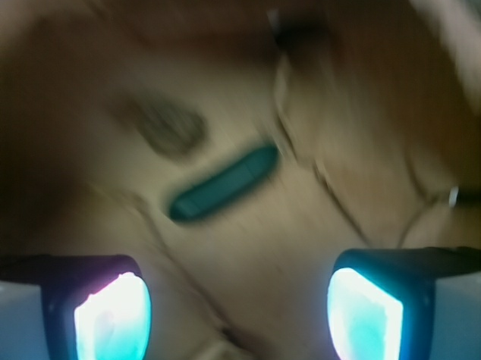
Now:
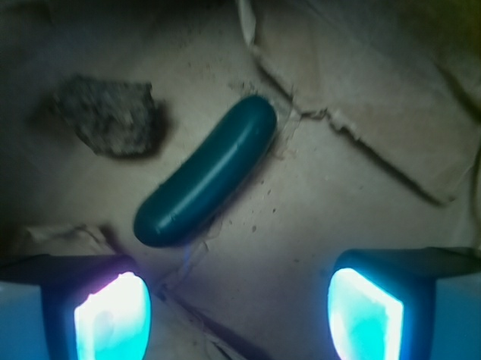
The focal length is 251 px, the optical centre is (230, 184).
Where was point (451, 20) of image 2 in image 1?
[424, 123]
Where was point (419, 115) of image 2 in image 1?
[378, 183]
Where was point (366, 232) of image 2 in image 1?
[316, 253]
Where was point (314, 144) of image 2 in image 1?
[299, 182]
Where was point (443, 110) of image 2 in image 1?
[397, 185]
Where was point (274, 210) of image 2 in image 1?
[258, 219]
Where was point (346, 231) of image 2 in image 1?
[302, 248]
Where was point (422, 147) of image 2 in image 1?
[372, 206]
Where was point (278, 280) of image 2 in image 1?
[247, 268]
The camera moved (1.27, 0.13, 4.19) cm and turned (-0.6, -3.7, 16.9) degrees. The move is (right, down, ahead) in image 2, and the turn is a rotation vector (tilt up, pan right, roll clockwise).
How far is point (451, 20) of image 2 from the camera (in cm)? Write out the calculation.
Match in image 1: (424, 123)
Lens distortion: too large to triangulate
Estimated depth ≈ 10.1 cm
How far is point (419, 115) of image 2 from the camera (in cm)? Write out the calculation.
Match in image 1: (378, 183)
Lens distortion: too large to triangulate
Estimated depth ≈ 11.5 cm
